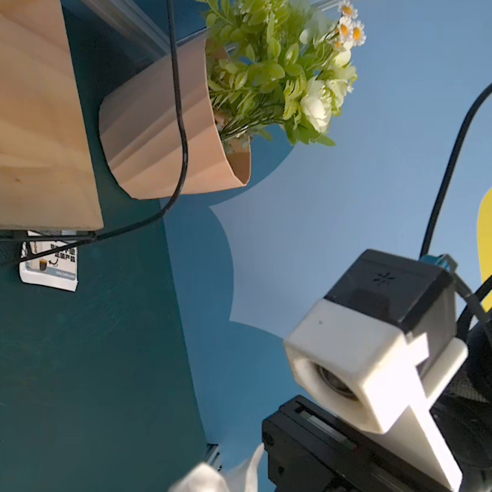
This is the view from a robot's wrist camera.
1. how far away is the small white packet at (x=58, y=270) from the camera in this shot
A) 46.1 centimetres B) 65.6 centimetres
A) 46.1 centimetres
